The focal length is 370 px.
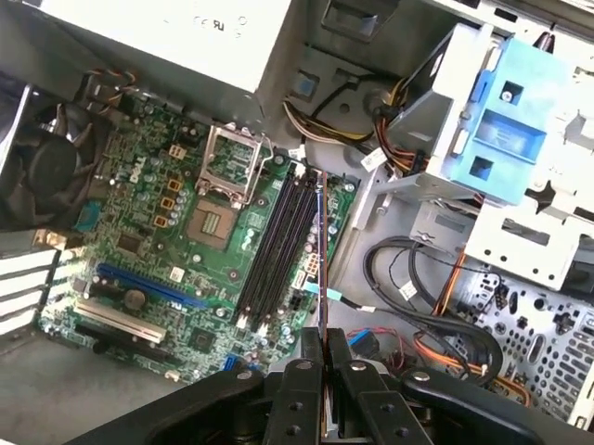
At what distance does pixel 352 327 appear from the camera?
14.58 inches

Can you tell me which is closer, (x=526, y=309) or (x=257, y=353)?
(x=526, y=309)

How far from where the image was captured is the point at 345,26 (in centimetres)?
20.8

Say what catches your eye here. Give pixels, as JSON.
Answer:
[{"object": "ram", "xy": [320, 245]}]

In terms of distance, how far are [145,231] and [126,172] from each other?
5.9 cm

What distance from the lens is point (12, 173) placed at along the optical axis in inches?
8.51

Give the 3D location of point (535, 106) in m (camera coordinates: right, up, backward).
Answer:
(0.129, 0.065, -0.196)

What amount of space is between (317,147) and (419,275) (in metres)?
0.162

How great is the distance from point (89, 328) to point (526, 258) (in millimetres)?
366

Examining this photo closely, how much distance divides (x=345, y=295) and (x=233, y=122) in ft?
0.649

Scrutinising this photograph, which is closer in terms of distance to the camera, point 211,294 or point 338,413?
point 338,413

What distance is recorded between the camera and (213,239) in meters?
0.352

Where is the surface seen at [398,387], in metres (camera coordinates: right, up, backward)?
(0.030, -0.048, -0.109)

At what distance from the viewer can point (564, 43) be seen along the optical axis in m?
0.201

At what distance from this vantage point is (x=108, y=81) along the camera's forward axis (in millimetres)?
291

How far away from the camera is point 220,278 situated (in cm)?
35.6

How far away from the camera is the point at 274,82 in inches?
9.92

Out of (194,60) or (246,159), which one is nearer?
(194,60)
